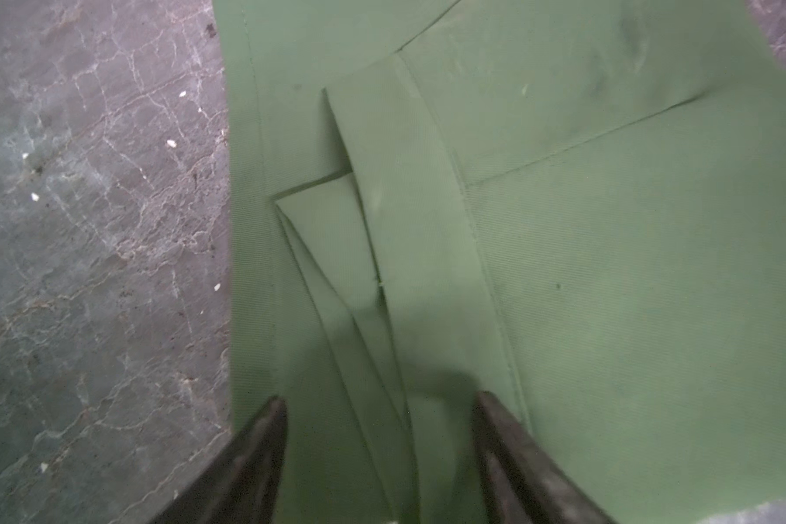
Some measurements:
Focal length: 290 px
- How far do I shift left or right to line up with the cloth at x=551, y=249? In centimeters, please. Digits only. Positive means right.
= +6.3
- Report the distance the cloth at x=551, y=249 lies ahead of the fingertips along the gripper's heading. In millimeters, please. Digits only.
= 34
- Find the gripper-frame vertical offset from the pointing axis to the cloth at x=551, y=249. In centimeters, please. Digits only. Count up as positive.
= +3.9
